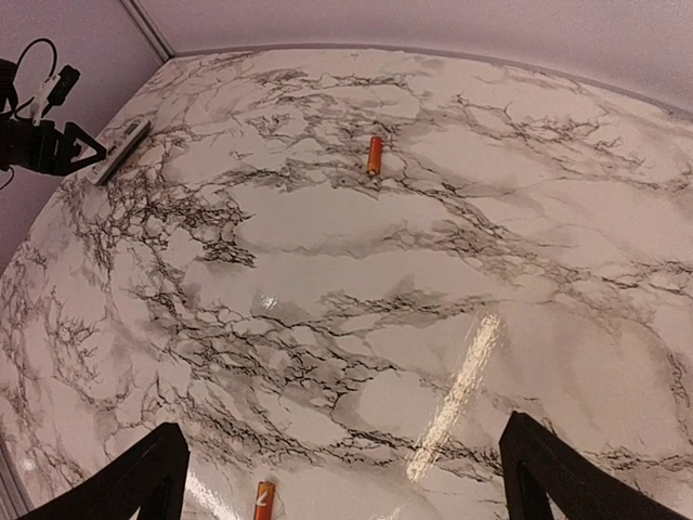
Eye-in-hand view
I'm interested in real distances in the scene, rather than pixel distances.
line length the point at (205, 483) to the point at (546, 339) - 0.27 meters
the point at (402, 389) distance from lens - 0.23 meters
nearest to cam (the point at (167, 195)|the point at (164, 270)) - the point at (164, 270)
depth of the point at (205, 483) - 0.24 meters
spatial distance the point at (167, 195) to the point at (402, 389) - 0.35 meters
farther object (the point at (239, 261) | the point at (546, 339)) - the point at (239, 261)
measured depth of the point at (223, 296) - 0.31 meters
